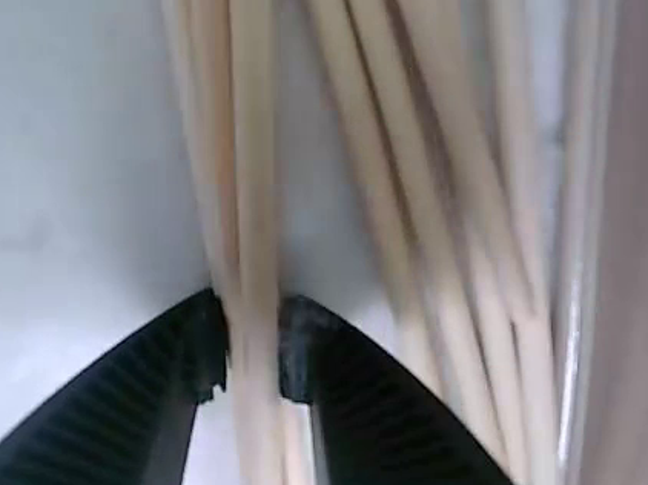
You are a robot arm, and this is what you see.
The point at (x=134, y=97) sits 13.1 centimeters from the camera.
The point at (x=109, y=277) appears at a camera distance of 14.6 centimeters.
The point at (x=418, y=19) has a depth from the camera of 12.8 centimeters.
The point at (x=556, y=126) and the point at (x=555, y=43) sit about 1.7 centimeters from each other.
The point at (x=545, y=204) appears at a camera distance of 14.9 centimeters.
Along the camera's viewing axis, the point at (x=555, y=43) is 13.8 centimeters out.
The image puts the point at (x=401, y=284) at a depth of 14.5 centimeters.
